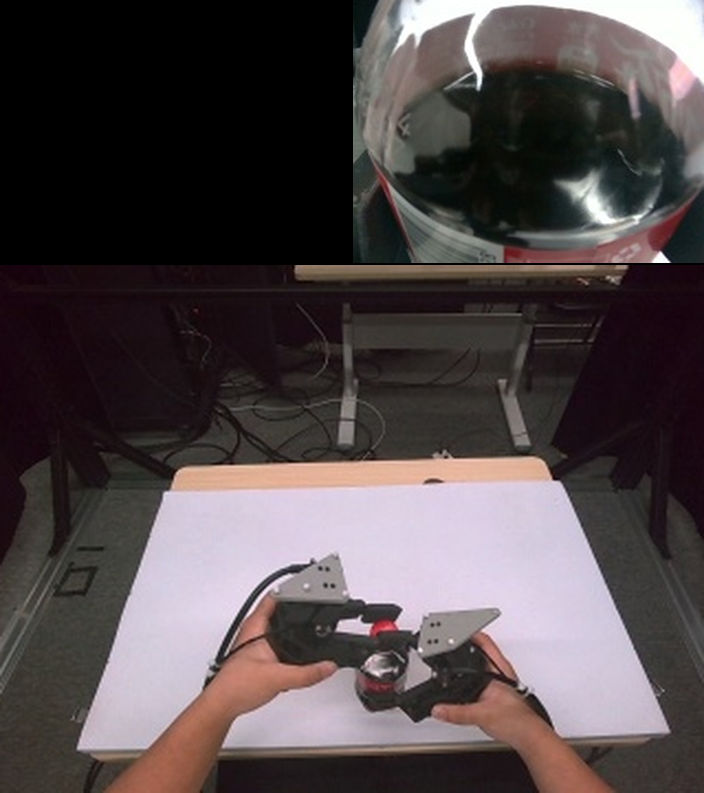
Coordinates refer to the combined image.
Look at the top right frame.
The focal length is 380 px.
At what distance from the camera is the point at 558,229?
2.16 inches

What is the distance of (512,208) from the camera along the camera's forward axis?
55mm

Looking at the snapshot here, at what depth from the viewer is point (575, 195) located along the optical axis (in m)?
0.055

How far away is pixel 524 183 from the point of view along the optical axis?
55 millimetres

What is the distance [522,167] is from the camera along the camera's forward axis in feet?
0.181

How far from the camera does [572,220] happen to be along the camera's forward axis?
0.181ft
